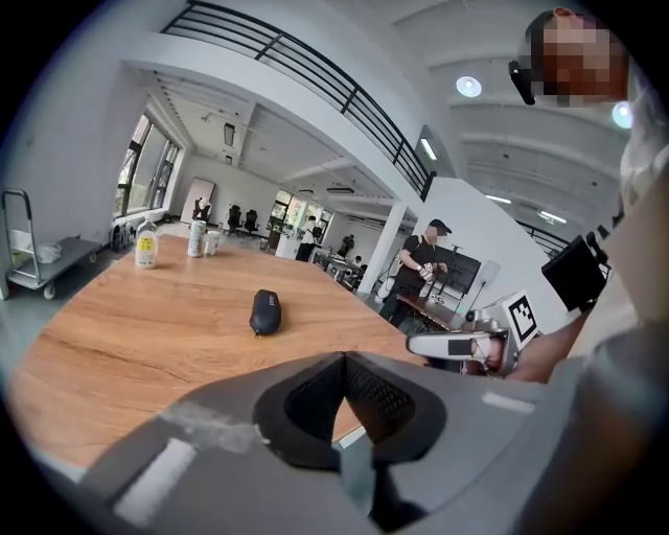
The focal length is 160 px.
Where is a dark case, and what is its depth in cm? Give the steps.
Pixel: (267, 312)
Edge pixels: (251, 310), (282, 317)
Size in the image = √((282 − 251)² + (317 − 310)²) = 32 px
Actual size ≈ 6.8 cm
Depth = focal length × actual size ÷ size in the image = 160 × 6.8 ÷ 32 = 34.0 cm
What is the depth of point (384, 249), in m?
3.429
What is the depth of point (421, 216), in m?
3.496
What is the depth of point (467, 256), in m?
2.602
